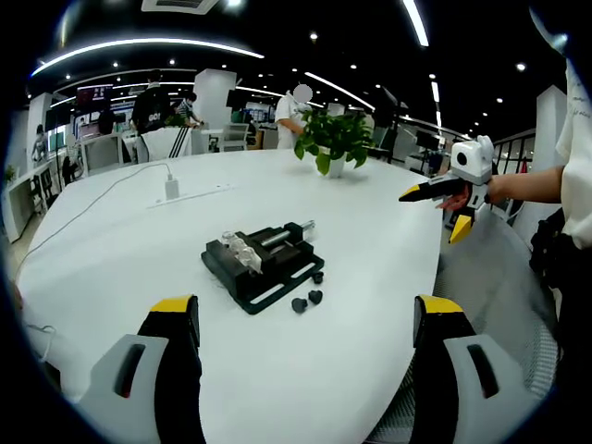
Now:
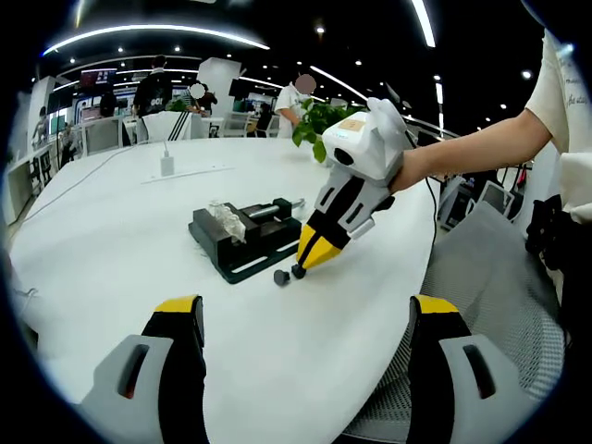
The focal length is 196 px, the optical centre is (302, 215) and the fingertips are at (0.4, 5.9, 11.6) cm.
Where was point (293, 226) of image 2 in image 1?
[306, 250]
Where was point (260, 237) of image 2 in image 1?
[275, 265]
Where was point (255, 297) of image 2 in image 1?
[274, 325]
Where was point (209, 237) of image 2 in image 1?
[226, 271]
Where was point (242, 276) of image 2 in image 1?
[261, 306]
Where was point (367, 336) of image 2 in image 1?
[380, 353]
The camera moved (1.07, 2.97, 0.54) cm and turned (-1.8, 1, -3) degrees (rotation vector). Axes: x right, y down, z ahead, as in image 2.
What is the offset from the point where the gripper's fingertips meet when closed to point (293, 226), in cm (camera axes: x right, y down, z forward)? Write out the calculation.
Match in image 1: (306, 250)
Lens distortion: small
Corrected for the turn = (306, 250) rotated by (1.8, -1, 3) degrees = (301, 244)
Disparity in y = 244 - 226 = 18 px
Pixels from centre = 244 - 215 = 29 px
Depth = (focal length × move down - pixels from centre × move ahead) / disparity = (196 × 2.97 - 29 × 0.54) / 18 = (582.12 - 15.66) / 18 = 566.46 / 18 = 31.5 cm
Right of the camera = (x - centre x) × depth / focal length = (293 - 302) × 31.5 / 196 = -1.4 cm
Down from the camera = (y - centre y) × depth / focal length = (226 - 215) × 31.5 / 196 = 1.8 cm
From the fingertips = (right, down, depth) - fingertips = (-1.4, 1.8, 31.5) - (0.4, 5.9, 11.6) = (-1.8, -4.1, 19.9) cm
Is that point where the fingertips would close? no
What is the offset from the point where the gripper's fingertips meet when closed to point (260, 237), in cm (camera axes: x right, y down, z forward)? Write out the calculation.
Match in image 1: (275, 265)
Lens distortion: too large to triangulate
Depth ≈ 25.8 cm
Right of the camera = (x - centre x) × depth / focal length = (260 - 302) × 25.8 / 196 = -5.5 cm
Down from the camera = (y - centre y) × depth / focal length = (237 - 215) × 25.8 / 196 = 2.9 cm
From the fingertips = (right, down, depth) - fingertips = (-5.5, 2.9, 25.8) - (0.4, 5.9, 11.6) = (-5.9, -3.0, 14.2) cm
Is that point where the fingertips would close? no
